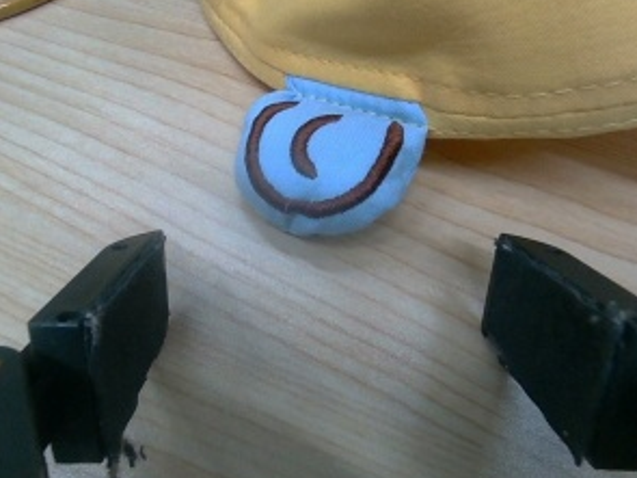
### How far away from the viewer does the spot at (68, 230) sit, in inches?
4.4 inches

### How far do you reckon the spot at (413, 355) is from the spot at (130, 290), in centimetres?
6.2 centimetres

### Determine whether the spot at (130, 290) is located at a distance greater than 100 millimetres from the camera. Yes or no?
no

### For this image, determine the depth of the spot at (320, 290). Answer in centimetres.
11.0 centimetres

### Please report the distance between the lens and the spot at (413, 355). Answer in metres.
0.104 metres

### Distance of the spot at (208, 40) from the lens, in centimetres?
14.9 centimetres

